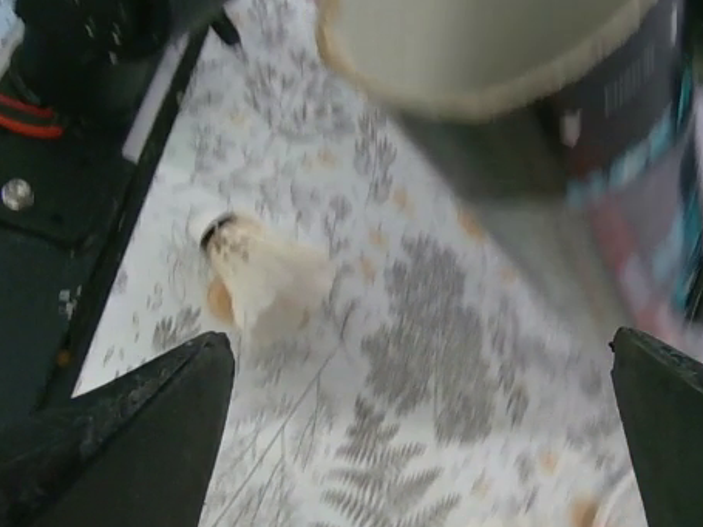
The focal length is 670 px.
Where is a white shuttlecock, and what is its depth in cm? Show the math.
Pixel: (274, 272)
Edges: (243, 215), (300, 328)
Size in the image = √((300 - 243)² + (328 - 215)²) = 127 px
Physical size ≈ 7.4 cm
Depth = focal length × physical size / size in the image = 670 × 7.4 / 127 = 39.0 cm
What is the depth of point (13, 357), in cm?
30.5
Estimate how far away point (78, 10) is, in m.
0.297
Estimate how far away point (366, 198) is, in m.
0.485
